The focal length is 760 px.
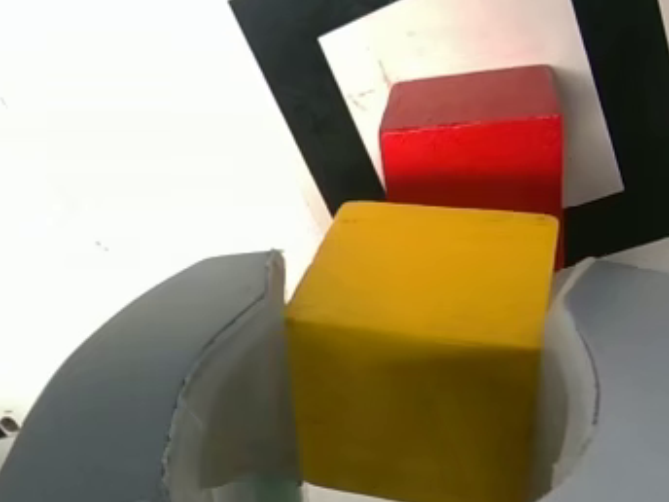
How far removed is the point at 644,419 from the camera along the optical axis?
7.4 centimetres

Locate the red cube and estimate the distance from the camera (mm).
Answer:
[469, 137], 172 mm

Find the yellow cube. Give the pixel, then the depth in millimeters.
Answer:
(417,349), 113 millimeters

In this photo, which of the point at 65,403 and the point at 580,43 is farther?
the point at 580,43

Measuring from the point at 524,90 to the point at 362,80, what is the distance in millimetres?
45

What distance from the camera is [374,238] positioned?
13.7 centimetres

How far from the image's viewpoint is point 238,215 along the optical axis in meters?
0.24

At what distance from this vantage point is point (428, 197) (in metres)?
0.18

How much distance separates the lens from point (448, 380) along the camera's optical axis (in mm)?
113

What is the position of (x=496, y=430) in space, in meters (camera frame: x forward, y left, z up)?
(0.115, -0.025, -0.027)

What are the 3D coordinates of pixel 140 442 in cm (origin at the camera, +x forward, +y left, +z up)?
(8.0, 2.1, -2.1)

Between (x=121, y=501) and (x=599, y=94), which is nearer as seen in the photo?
(x=121, y=501)

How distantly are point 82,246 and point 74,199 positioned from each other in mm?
17

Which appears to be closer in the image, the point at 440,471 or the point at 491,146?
the point at 440,471

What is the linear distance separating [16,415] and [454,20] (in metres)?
0.22

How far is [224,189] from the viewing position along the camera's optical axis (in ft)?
0.76

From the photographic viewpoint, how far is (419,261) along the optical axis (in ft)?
0.42

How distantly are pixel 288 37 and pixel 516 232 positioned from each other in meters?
0.10

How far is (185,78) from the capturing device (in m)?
0.22
